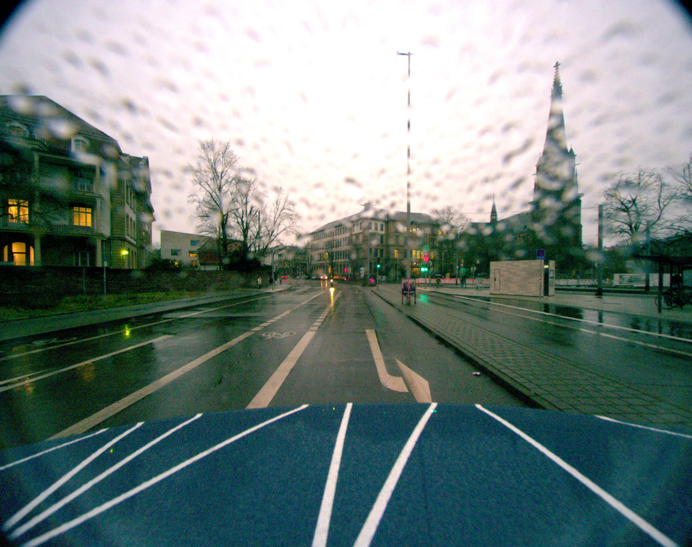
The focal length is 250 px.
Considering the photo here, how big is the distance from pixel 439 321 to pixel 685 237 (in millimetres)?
57445

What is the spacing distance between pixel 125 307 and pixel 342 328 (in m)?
12.6

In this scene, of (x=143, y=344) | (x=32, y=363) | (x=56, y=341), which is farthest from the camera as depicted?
(x=56, y=341)

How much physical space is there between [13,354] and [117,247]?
108ft

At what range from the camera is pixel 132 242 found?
3596 centimetres

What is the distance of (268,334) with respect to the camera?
756 cm

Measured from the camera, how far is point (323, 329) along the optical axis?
8113 mm

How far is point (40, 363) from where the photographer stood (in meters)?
5.44

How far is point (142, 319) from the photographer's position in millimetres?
10812

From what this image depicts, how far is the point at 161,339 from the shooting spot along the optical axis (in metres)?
7.38

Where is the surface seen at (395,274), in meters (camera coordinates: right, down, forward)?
(14.27, 0.43, 70.89)

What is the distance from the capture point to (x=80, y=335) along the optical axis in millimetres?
8357

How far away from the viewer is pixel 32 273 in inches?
762

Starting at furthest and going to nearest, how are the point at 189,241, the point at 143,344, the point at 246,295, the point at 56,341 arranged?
the point at 189,241
the point at 246,295
the point at 56,341
the point at 143,344

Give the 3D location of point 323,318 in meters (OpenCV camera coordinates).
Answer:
(-0.88, 1.82, 9.98)

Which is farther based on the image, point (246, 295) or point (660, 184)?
point (660, 184)

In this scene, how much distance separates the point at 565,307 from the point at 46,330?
71.9 feet

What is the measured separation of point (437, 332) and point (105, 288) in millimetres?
27404

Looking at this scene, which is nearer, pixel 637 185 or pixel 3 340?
pixel 3 340

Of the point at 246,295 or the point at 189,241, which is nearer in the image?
the point at 246,295

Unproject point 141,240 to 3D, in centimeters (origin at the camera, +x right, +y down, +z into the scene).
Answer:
(-3345, -541, 4182)

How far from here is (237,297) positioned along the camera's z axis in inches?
822

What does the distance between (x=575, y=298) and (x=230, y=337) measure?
23.5 m
